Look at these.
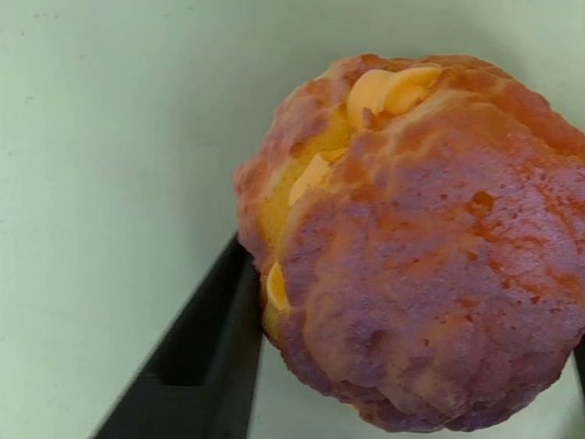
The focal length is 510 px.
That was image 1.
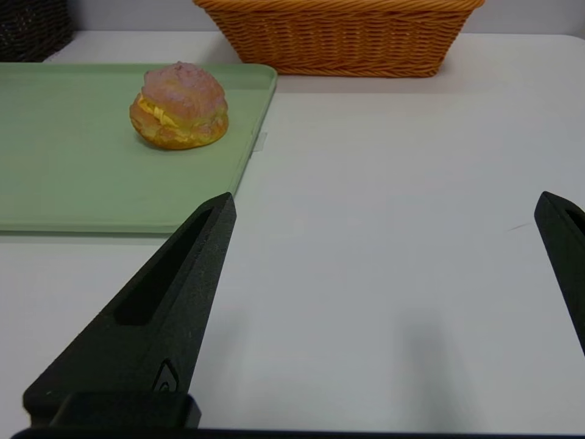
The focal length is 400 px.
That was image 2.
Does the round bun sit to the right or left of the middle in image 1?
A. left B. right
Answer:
B
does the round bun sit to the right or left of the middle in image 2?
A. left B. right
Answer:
A
